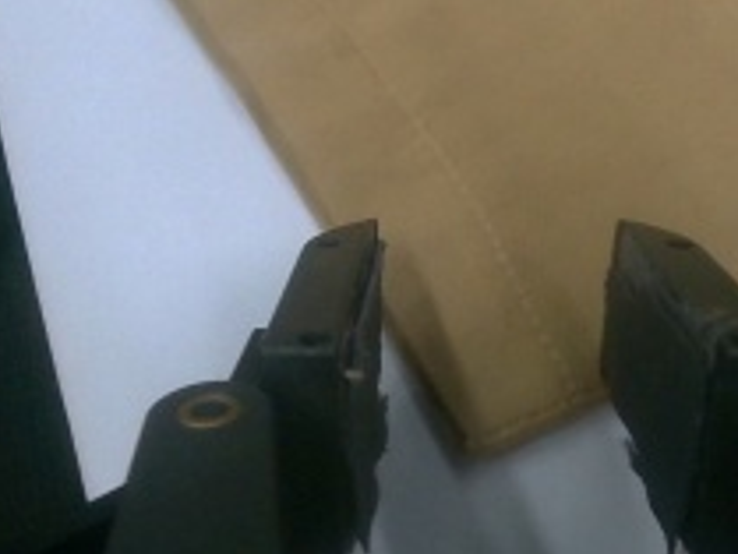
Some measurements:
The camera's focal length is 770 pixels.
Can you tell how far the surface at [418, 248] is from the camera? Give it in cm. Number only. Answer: 12.7
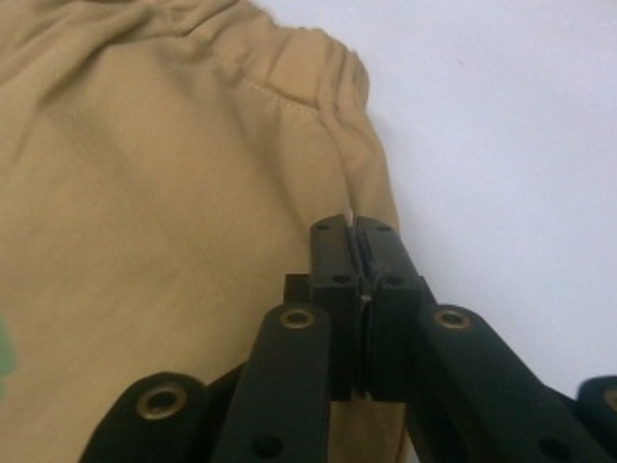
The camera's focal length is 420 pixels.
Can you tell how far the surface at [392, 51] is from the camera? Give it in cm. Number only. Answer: 21.6
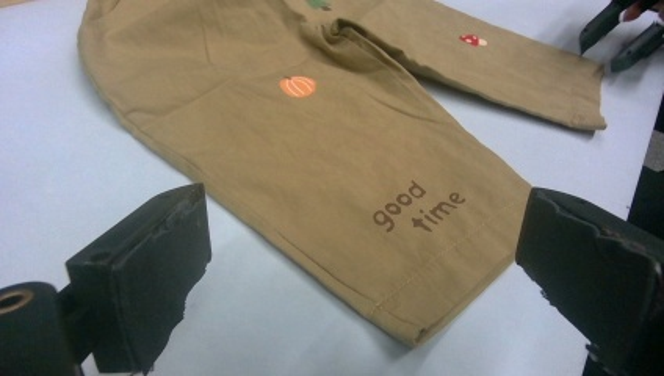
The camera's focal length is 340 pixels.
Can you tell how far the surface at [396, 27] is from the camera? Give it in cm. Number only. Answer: 34.0
